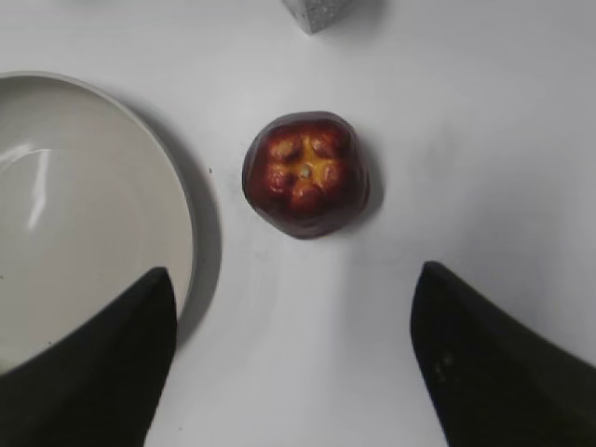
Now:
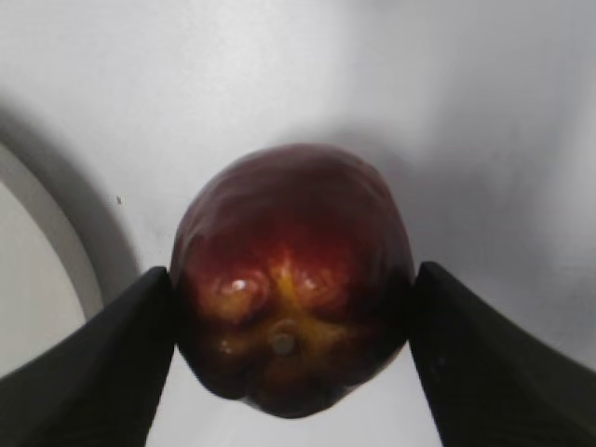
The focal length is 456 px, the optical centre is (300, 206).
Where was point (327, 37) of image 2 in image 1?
[336, 59]
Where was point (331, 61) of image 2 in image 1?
[339, 73]
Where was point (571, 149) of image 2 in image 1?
[501, 120]
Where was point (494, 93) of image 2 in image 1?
[444, 87]
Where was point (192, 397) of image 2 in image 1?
[240, 341]
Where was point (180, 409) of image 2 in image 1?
[230, 353]
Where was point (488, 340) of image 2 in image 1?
on the gripper
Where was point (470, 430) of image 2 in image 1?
on the gripper
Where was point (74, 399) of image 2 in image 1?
on the gripper
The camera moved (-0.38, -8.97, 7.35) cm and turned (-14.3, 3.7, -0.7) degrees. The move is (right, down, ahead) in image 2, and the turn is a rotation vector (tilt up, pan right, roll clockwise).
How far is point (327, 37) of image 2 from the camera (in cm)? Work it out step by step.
In image 1: (336, 59)
Lens distortion: small
With the camera's turn undone = (336, 59) rotated by (14.3, -3.7, 0.7) degrees = (312, -80)
Disparity in y = -80 − 37 = -117 px
Pixels from centre = -80 − 206 = -286 px
Depth = (focal length × move down − pixels from centre × move ahead) ÷ disparity = (456 × (-8.97) − (-286) × 7.35) ÷ (-117) = (-4090.32 − (-2102.1)) ÷ (-117) = -1988.22 ÷ (-117) = 17.0 cm
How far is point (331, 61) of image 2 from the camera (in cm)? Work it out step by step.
In image 1: (339, 73)
Lens distortion: small
With the camera's turn undone = (339, 73) rotated by (14.3, -3.7, 0.7) degrees = (315, -62)
Disparity in y = -62 − 61 = -123 px
Pixels from centre = -62 − 206 = -268 px
Depth = (focal length × move down − pixels from centre × move ahead) ÷ disparity = (456 × (-8.97) − (-268) × 7.35) ÷ (-123) = (-4090.32 − (-1969.8)) ÷ (-123) = -2120.52 ÷ (-123) = 17.2 cm
